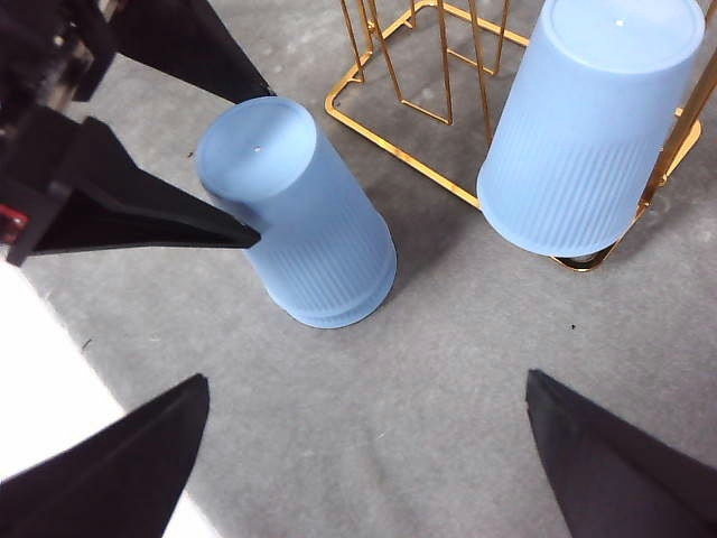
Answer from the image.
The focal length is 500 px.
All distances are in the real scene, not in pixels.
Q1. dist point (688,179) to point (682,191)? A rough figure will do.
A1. 9 mm

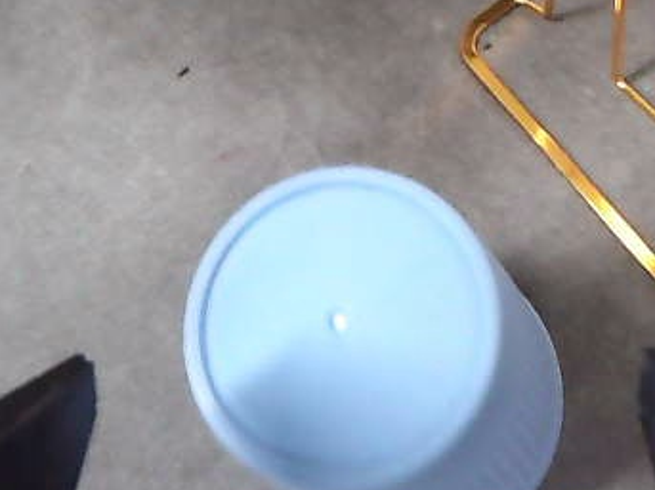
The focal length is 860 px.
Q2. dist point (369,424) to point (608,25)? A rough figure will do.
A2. 214 mm

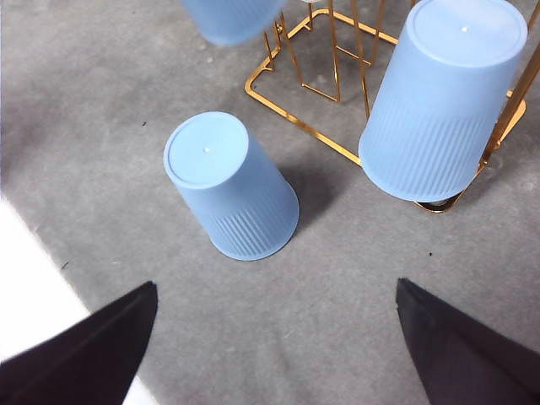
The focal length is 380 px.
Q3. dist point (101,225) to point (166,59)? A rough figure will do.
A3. 201 mm

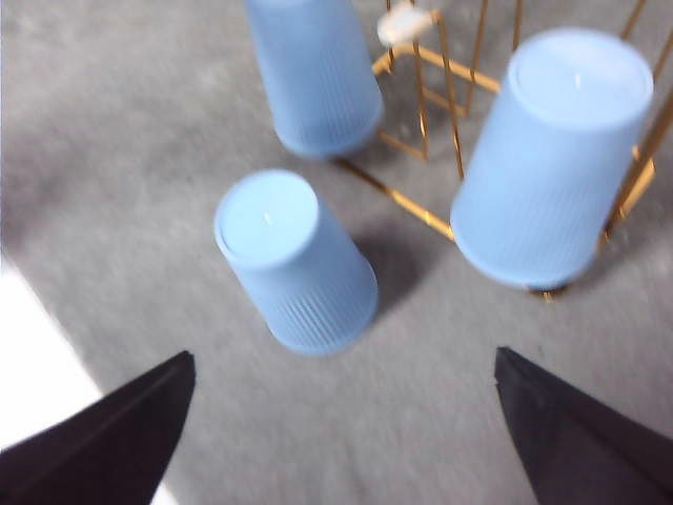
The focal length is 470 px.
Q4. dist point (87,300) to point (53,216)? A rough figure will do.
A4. 103 mm

